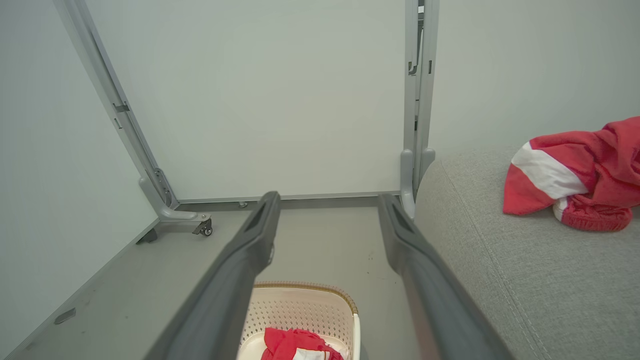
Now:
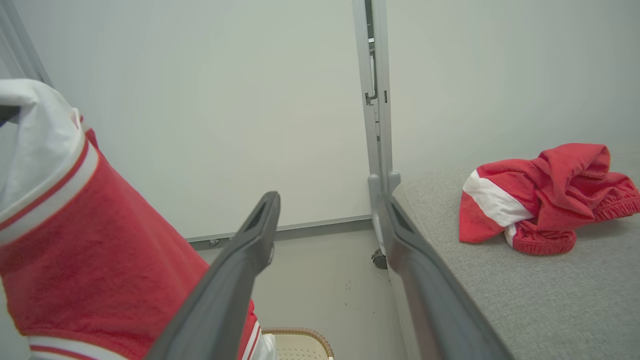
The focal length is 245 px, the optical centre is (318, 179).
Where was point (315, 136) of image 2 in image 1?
[350, 105]
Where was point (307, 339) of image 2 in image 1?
[332, 296]
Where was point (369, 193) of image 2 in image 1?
[400, 169]
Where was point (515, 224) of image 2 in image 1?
[567, 197]
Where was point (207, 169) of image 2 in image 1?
[242, 133]
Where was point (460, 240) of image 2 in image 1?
[503, 211]
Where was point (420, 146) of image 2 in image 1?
[460, 123]
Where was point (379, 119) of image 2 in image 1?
[420, 91]
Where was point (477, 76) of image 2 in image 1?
[533, 50]
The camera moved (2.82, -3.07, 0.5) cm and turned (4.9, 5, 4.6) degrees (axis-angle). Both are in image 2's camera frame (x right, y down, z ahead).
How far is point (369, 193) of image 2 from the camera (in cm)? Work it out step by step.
Same point in image 1: (400, 169)
Lens distortion: small
Without the rotation = (400, 169) rotated by (-4.9, -5, -4.6) degrees = (377, 184)
Shift in y = 184 - 193 = -9 px, too small to triangulate
Depth ≈ 86.1 cm
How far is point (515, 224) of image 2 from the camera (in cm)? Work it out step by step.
Same point in image 1: (567, 197)
Lens distortion: too large to triangulate
Depth ≈ 29.1 cm
